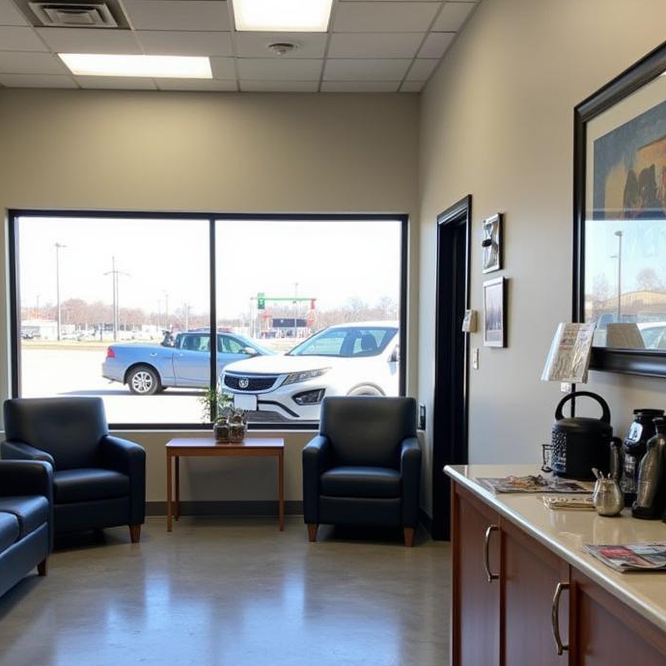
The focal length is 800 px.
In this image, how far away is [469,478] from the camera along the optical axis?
8.24 feet

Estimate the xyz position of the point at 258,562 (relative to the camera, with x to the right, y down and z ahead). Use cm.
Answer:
(-44, 136, 464)

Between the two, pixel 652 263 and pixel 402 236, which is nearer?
pixel 652 263

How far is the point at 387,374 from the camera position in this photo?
6128 millimetres

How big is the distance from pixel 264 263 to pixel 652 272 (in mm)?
4122

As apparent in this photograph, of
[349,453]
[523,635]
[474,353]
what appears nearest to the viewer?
[523,635]

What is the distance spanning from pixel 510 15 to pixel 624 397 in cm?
205

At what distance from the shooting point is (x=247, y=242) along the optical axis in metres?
6.11

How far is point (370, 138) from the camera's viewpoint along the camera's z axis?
5.98 metres

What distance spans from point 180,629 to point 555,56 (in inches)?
113

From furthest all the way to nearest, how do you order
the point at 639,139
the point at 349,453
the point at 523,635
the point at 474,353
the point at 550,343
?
the point at 349,453
the point at 474,353
the point at 550,343
the point at 639,139
the point at 523,635

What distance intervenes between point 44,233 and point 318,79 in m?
2.30

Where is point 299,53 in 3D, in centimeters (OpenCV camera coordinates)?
(-21, -172, 502)

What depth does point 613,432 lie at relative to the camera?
8.20 ft

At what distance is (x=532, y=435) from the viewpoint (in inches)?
130

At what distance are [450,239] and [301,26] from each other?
62.4 inches

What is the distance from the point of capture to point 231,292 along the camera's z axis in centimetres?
610

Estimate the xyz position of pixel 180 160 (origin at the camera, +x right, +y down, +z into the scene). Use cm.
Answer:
(-112, -126, 587)

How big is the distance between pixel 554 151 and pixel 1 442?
406 cm

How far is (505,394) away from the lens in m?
3.74

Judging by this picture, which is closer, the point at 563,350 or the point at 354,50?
the point at 563,350

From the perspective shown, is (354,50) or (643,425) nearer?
(643,425)

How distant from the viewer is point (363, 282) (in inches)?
243
